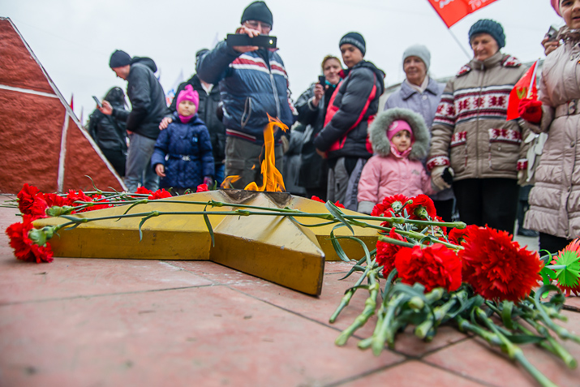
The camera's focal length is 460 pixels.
Work out how far the metal memorial base is from the camera's viewpoint. [inches] Number only. 43.9
What's the range from the camera to the point at (504, 287) (inches)? Number only. 28.5
Does the camera see the point at (564, 131) at a greater distance than the point at (144, 254)? (yes/no) Yes.
